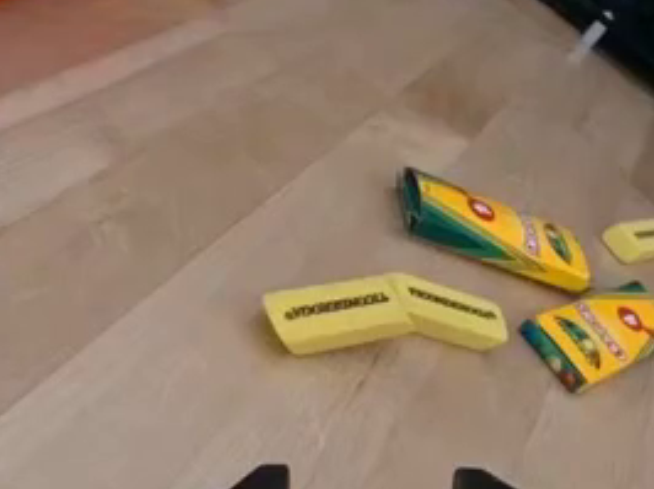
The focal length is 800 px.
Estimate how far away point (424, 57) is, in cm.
48.7
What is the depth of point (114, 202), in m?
0.286
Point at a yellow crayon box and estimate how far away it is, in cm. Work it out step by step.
Pixel: (593, 337)
Opposite edges: (583, 298), (619, 370)
Size in pixels = sqrt((619 - 583)^2 + (370 - 298)^2) = 80 px
Actual size ≈ 3.8 cm
Distance from the camera = focal length * actual size / size in pixels = 800 * 3.8 / 80 = 38.0 cm
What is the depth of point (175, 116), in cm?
33.6
